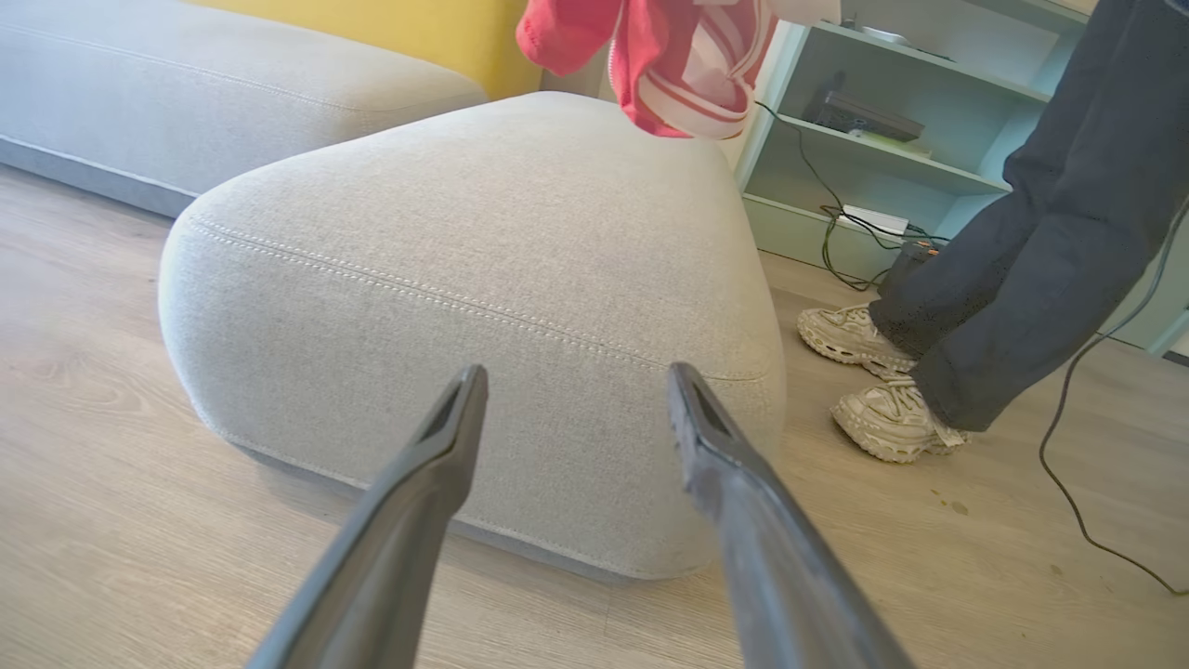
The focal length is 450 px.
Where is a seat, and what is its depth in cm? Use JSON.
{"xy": [484, 214], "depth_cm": 40.6}
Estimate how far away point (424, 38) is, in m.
1.080
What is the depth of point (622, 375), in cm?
34.0
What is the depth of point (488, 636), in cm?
46.4
